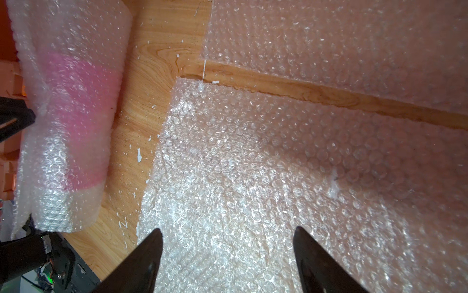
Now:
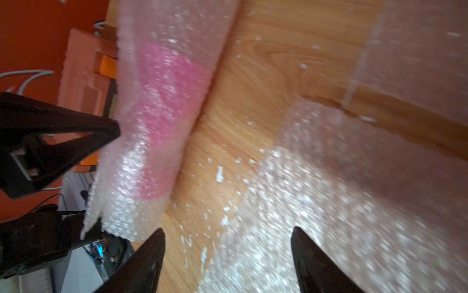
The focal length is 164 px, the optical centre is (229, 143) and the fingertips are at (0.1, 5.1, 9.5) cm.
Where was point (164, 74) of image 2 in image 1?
[70, 76]
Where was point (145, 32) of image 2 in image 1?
[44, 44]
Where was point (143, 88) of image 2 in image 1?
[53, 90]
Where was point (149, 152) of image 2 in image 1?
[69, 143]
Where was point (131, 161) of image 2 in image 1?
[52, 154]
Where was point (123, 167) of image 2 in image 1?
[45, 161]
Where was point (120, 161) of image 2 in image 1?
[41, 156]
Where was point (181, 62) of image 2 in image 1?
[84, 65]
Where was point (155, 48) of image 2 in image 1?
[56, 56]
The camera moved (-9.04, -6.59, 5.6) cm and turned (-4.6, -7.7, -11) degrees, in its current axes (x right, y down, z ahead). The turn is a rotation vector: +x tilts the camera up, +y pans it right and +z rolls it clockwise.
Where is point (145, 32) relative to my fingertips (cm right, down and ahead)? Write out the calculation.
Match in image 1: (44, 44)
Lens distortion: small
Corrected for the turn = (44, 44) rotated by (4.6, 7.7, 11) degrees = (100, 9)
Disparity in x = 100 - 145 = -45 px
Pixels from centre = 100 - 229 = -129 px
Depth = (focal length * move right - pixels from centre * move ahead) / disparity = (164 * (-9.04) - (-129) * 5.6) / (-45) = (-1482.56 - (-722.4)) / (-45) = -760.16 / (-45) = 16.9 cm
Right of the camera ≈ -8.7 cm
Down from the camera ≈ -10.8 cm
Offset = (right, down, depth) - fingertips = (-8.7, -10.8, 16.9) - (0.1, 5.1, 9.5) = (-8.8, -15.9, 7.4) cm
If I closed now, would that point be between the fingertips? no
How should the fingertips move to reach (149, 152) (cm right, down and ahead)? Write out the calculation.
Match in image 1: (69, 143)
Lens distortion: small
Corrected for the turn = (69, 143) rotated by (4.6, 7.7, 11) degrees = (110, 105)
Disparity in y = 105 - 152 = -47 px
Pixels from centre = 105 - 143 = -38 px
Depth = (focal length * move down - pixels from centre * move ahead) / disparity = (164 * (-6.59) - (-38) * 5.6) / (-47) = (-1080.76 - (-212.8)) / (-47) = -867.96 / (-47) = 18.5 cm
Right of the camera = (x - centre x) * depth / focal length = (149 - 229) * 18.5 / 164 = -9.0 cm
Down from the camera = (y - centre y) * depth / focal length = (152 - 143) * 18.5 / 164 = 1.0 cm
Offset = (right, down, depth) - fingertips = (-9.0, 1.0, 18.5) - (0.1, 5.1, 9.5) = (-9.1, -4.1, 9.0) cm
If I closed now, would that point be between the fingertips? no
